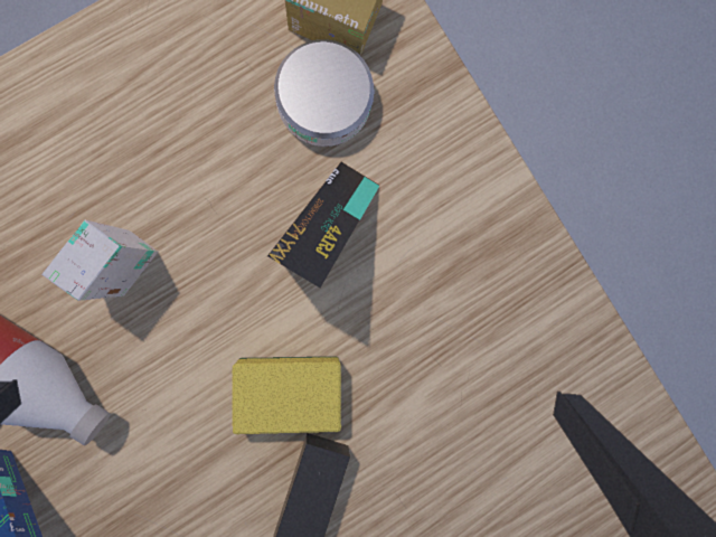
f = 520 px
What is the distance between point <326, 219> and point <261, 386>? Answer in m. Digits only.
0.15
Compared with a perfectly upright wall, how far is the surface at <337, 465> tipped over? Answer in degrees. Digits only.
90
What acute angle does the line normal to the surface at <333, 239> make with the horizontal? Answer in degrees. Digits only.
41
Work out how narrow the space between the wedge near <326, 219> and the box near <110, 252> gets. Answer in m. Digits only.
0.11
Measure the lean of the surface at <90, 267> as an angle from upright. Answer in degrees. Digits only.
90
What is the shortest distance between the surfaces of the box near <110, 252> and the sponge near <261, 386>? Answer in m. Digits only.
0.11
